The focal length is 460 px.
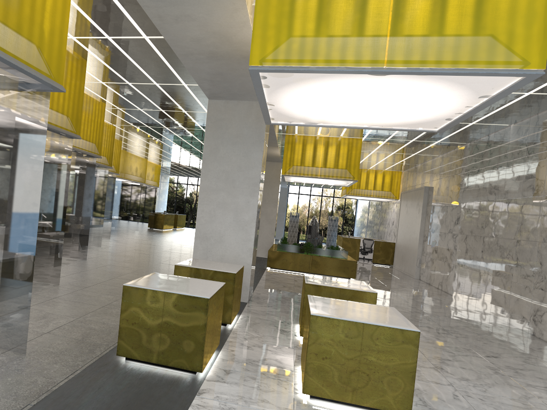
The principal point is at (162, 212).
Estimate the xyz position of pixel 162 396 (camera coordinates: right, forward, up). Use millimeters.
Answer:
(-9, 5639, -2289)

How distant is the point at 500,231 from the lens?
14.1 metres

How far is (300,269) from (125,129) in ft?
34.8

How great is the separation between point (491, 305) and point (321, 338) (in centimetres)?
1170

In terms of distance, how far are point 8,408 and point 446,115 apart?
726 centimetres

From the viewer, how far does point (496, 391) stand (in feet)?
23.3

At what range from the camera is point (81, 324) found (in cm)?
848

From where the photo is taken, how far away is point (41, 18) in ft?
19.5

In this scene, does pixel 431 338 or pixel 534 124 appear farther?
pixel 534 124

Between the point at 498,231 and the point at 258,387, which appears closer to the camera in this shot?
the point at 258,387

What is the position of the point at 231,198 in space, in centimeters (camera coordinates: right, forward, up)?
(186, 1228, 37)

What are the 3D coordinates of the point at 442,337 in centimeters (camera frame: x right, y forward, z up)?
(636, 1037, -286)

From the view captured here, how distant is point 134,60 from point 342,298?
734cm

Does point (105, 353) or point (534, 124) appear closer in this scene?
point (105, 353)

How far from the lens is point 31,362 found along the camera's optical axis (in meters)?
6.31

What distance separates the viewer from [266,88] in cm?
645

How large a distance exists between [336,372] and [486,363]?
4818 millimetres

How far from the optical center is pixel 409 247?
24.0 m

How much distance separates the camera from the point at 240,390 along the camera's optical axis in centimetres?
609

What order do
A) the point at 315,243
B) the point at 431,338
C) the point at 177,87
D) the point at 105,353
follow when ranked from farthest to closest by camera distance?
1. the point at 315,243
2. the point at 177,87
3. the point at 431,338
4. the point at 105,353

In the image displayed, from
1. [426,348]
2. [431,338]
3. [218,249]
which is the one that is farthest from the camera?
[218,249]

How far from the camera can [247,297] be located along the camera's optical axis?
478 inches

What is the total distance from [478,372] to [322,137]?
12.7m
